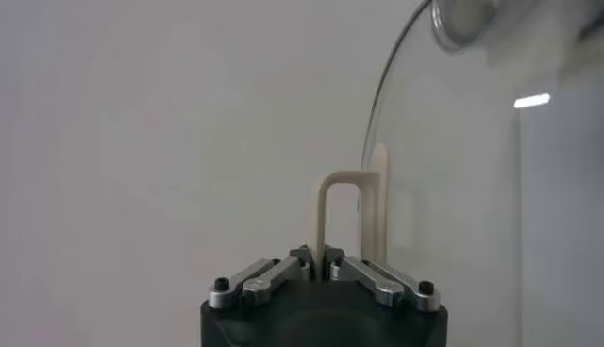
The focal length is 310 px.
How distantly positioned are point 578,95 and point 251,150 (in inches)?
19.94

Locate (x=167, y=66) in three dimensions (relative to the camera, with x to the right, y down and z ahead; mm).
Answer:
(-272, -226, 626)

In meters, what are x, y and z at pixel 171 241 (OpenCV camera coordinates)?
(-0.260, 0.125, 0.616)

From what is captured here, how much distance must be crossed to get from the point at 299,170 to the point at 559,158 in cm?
40.1

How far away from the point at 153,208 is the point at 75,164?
0.647 feet

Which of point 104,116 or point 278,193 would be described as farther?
point 104,116

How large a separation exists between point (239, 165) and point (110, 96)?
1.017 feet

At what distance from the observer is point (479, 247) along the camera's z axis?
53.2 centimetres

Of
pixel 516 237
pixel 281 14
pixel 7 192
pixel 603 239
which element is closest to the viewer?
pixel 603 239

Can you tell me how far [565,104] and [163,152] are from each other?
67.7cm

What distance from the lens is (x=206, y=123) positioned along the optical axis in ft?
2.02

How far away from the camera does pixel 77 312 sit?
2.082 ft

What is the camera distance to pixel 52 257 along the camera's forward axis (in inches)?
25.30

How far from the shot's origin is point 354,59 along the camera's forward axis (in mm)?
584

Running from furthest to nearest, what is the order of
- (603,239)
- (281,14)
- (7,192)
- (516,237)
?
(7,192) > (281,14) > (516,237) > (603,239)

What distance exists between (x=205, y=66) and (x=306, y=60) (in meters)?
0.20

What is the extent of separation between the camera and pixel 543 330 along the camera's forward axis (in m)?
0.47

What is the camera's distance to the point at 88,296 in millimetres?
633

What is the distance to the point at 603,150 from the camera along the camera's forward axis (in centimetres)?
37.6

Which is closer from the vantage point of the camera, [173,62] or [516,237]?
[516,237]

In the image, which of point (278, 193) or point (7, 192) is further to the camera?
point (7, 192)

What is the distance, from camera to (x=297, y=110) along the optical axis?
593 millimetres

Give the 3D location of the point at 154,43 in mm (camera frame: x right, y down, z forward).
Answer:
(-301, -274, 629)
